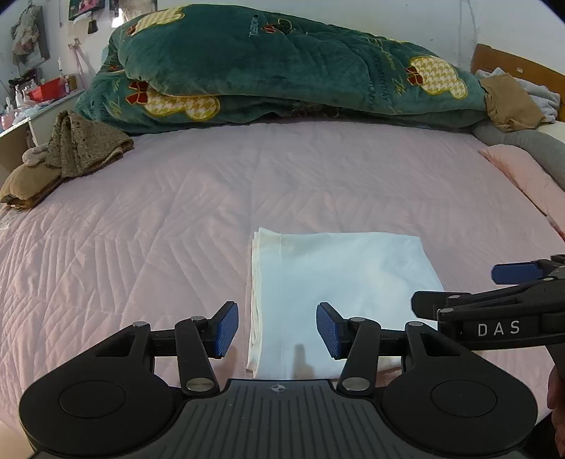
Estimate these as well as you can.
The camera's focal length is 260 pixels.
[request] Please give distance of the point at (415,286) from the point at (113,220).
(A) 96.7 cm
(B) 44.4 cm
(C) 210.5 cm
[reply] B
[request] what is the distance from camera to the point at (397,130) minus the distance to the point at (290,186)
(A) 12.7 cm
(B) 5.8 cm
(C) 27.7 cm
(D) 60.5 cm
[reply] C
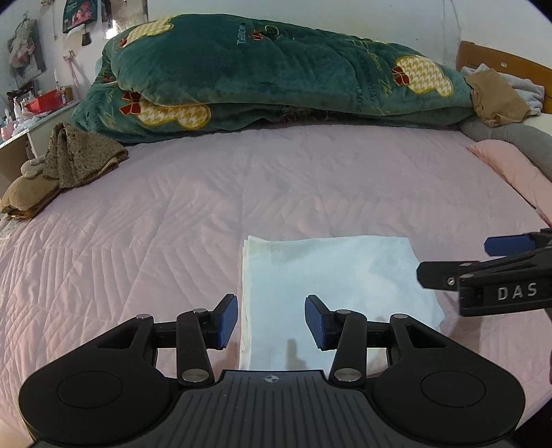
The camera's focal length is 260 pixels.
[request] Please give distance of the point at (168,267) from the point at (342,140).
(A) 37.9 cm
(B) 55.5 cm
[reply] B
